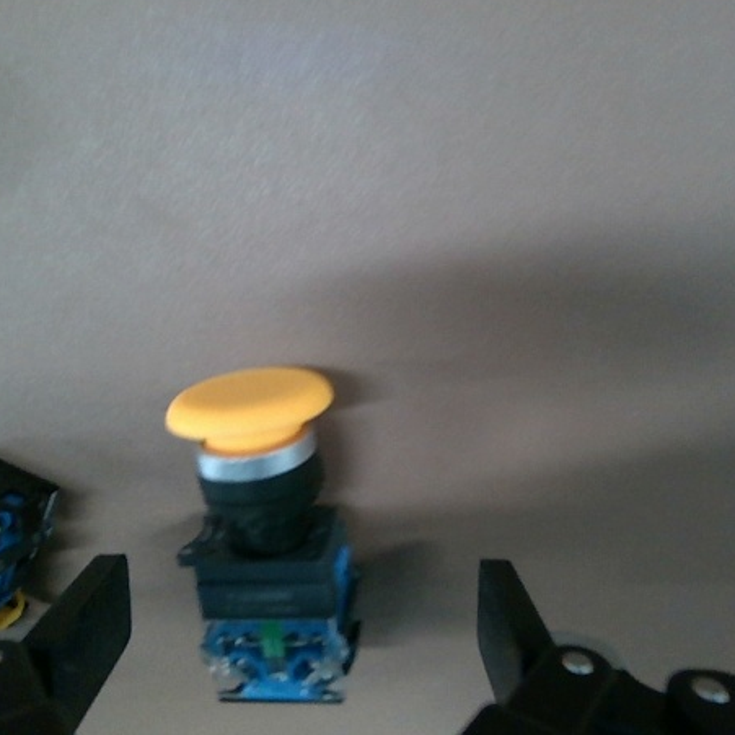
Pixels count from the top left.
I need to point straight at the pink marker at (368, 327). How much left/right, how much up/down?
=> pink marker not visible
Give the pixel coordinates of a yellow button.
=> (255, 515)
